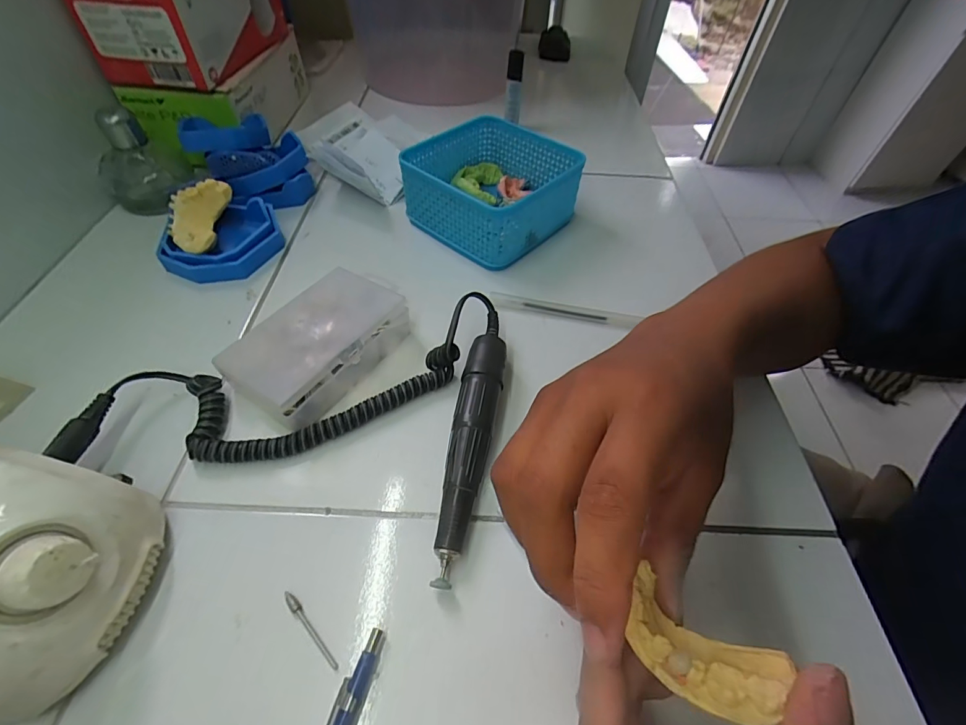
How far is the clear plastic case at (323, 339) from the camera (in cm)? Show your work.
Edges: (249, 400), (395, 291)
Real span: about 12.9 cm
Span in pixels = sqrt((395 - 249)^2 + (400 - 291)^2) = 182 px
Focal length: about 430 px
Distance from the camera = focal length * real span / span in pixels = 430 * 12.9 / 182 = 30.5 cm
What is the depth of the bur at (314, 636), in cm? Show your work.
Edges: (285, 591), (335, 671)
Real span: about 4.7 cm
Span in pixels = sqrt((335 - 285)^2 + (671 - 591)^2) = 94 px
Distance from the camera = focal length * real span / span in pixels = 430 * 4.7 / 94 = 21.5 cm
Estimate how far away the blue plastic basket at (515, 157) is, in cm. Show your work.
Edges: (399, 160), (586, 160)
Real span: about 17.9 cm
Span in pixels = 586 - 399 = 187 px
Distance from the camera = focal length * real span / span in pixels = 430 * 17.9 / 187 = 41.2 cm
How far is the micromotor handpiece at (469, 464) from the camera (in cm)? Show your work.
Edges: (497, 313), (441, 590)
Real span: about 17.9 cm
Span in pixels = sqrt((497 - 441)^2 + (590 - 313)^2) = 283 px
Distance from the camera = focal length * real span / span in pixels = 430 * 17.9 / 283 = 27.2 cm
